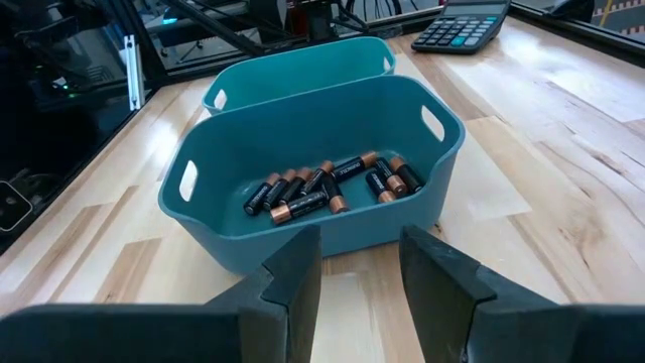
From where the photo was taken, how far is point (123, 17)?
2.016ft

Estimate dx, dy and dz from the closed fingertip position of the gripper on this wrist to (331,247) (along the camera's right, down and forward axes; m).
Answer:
(-0.007, 0.025, 0.122)

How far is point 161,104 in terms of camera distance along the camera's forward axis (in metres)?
0.612

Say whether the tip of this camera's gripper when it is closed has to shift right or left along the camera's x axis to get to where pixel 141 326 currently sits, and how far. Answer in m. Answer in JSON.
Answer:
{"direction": "left", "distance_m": 0.031}

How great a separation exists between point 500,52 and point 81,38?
885mm

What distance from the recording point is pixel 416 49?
56.7 centimetres

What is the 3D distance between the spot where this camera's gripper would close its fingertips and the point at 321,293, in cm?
12.9

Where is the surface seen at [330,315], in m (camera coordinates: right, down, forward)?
(0.002, 0.083, 0.211)

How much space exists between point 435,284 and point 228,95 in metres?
0.394

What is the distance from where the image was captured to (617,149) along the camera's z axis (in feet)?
0.925

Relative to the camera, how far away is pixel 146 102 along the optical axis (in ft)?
2.111

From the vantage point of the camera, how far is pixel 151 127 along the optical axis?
0.528 metres

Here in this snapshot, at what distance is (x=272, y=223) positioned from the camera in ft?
0.937

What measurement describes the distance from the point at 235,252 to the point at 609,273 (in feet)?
0.767

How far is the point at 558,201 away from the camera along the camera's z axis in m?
0.250

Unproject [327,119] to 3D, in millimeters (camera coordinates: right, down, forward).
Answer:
(1, -63, 314)

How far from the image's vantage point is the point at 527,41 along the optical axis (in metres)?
0.515

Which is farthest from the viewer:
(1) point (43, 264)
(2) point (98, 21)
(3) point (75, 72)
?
(2) point (98, 21)

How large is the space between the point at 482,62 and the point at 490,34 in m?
0.072

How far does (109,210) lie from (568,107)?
51.1cm

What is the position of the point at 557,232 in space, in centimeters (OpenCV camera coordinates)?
(16.2, 3.3, 22.8)

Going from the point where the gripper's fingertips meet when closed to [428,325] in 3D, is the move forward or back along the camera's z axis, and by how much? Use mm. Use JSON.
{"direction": "back", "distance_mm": 29}

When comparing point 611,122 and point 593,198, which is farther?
point 611,122

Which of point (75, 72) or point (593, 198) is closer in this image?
point (593, 198)

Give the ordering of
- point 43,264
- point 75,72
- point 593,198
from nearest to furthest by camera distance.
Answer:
point 593,198 < point 43,264 < point 75,72

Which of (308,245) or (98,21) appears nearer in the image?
(308,245)

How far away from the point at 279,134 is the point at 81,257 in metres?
0.218
